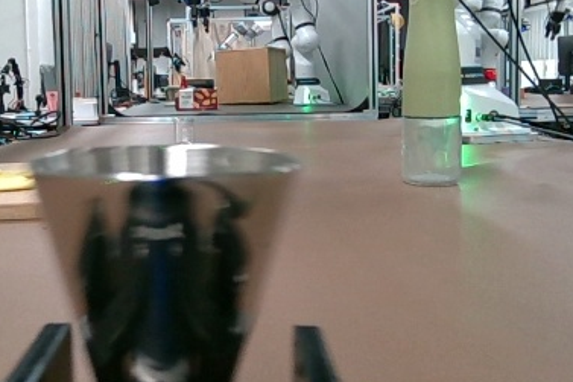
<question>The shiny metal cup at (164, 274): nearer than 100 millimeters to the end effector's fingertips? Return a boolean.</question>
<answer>True</answer>
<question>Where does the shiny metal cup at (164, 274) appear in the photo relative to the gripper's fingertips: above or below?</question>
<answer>Above</answer>
